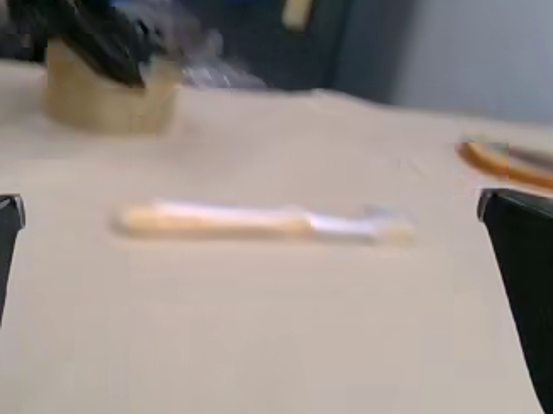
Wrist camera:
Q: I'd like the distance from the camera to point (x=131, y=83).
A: 455 millimeters
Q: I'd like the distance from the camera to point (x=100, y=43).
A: 431 millimeters
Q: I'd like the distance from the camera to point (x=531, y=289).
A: 92 millimeters
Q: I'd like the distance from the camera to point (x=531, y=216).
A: 92 millimeters
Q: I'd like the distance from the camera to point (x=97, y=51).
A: 433 millimeters
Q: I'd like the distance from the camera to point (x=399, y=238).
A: 422 millimeters
